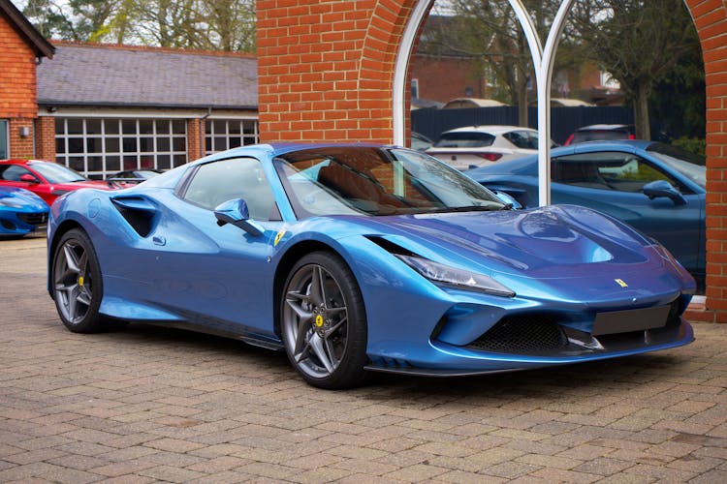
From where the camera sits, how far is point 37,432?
482 centimetres

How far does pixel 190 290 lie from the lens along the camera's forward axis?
651 centimetres

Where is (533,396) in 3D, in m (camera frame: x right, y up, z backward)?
(0.84, -0.77, -5.32)

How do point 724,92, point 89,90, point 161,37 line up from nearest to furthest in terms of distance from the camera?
1. point 724,92
2. point 89,90
3. point 161,37

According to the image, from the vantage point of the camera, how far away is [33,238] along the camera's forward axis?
20.1 metres

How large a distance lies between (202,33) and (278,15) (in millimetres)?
43214

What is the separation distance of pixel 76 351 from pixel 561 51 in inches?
187

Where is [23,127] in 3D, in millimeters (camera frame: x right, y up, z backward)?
(-9410, 3182, -29656)

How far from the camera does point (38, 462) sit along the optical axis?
431 centimetres

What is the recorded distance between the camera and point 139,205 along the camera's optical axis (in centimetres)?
708

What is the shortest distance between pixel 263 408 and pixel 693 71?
4.83 m

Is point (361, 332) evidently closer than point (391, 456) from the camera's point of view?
No

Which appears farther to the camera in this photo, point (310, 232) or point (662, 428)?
point (310, 232)

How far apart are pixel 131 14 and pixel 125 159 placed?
64.3 ft

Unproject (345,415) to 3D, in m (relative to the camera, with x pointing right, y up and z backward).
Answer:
(-0.08, -0.82, -5.02)

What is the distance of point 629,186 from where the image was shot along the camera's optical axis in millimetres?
8633

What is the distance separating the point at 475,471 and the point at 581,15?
579 centimetres

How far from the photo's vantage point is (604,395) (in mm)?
5277

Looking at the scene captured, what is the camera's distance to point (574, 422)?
4766 mm

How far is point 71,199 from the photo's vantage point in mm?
7734

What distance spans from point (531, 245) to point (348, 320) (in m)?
1.01

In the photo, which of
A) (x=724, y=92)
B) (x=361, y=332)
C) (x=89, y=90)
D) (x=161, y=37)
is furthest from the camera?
(x=161, y=37)

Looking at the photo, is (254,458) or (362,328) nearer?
(254,458)
